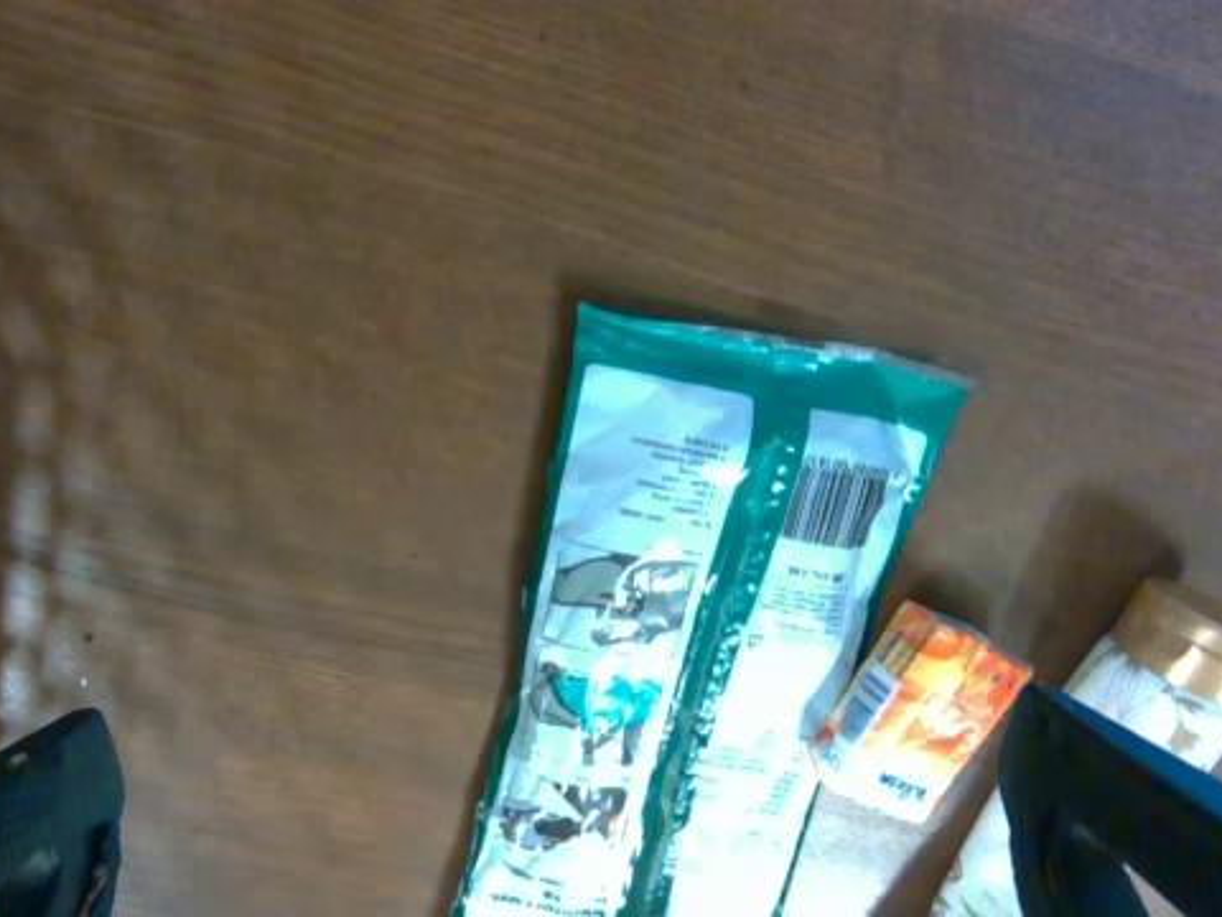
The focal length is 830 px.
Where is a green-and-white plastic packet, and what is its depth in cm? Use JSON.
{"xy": [752, 441], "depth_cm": 28.1}
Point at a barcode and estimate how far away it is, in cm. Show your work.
Position in the image: (836, 500)
Edges: (826, 546), (843, 461)
Span in the image = sqrt((843 - 826)**2 + (546 - 461)**2) = 87 px
Real span ~ 3.1 cm
Distance from the camera = focal length * real span / span in the image = 830 * 3.1 / 87 = 29.6 cm
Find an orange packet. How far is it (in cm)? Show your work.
Position in the image: (933, 689)
Edges: (859, 800), (971, 632)
Span in the image = sqrt((971 - 859)**2 + (800 - 632)**2) = 202 px
Real span ~ 7.7 cm
Distance from the camera = focal length * real span / span in the image = 830 * 7.7 / 202 = 31.6 cm
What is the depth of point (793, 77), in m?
0.270
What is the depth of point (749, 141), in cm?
27.5
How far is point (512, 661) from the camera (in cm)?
31.8
